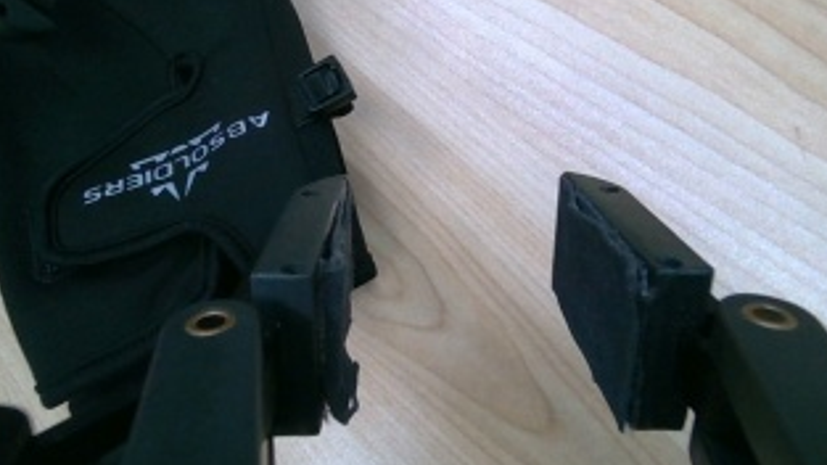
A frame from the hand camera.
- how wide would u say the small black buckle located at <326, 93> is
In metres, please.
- 0.014 m.
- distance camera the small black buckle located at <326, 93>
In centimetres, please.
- 15.1 cm.
